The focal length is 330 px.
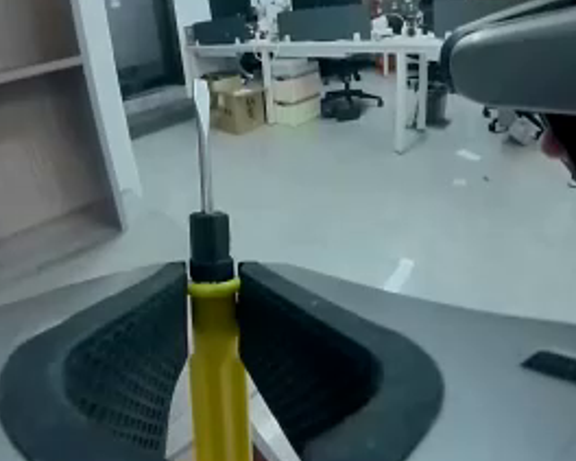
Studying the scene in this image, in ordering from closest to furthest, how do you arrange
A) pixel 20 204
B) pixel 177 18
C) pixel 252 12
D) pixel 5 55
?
pixel 5 55
pixel 20 204
pixel 252 12
pixel 177 18

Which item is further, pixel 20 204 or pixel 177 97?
pixel 177 97

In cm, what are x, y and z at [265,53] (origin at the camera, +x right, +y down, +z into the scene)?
(-15.7, -155.8, 265.1)

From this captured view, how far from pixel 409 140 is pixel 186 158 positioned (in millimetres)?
1823

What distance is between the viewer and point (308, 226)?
179.3cm

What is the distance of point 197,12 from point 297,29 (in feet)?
5.67

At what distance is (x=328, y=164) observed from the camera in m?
2.33

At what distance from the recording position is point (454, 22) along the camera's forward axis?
65.66 inches

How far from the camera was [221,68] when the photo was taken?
11.753ft

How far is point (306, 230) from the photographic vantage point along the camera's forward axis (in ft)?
5.77

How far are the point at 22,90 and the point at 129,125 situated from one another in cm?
296.9

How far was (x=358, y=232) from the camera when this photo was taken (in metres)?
1.72

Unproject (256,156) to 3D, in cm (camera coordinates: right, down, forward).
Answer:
(-23.7, -56.6, 253.0)

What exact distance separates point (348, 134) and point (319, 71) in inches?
33.03

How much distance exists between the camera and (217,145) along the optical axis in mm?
2740

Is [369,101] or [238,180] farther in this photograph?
[369,101]

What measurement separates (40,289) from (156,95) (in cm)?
339.3

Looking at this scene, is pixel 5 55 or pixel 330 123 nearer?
pixel 5 55

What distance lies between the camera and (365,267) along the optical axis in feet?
5.01

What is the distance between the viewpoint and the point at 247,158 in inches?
98.24

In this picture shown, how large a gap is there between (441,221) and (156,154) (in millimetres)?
2272

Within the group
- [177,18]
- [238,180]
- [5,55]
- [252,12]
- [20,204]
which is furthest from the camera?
[177,18]

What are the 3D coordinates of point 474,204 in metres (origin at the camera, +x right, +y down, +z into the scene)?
(1.032, -0.090, 1.823)
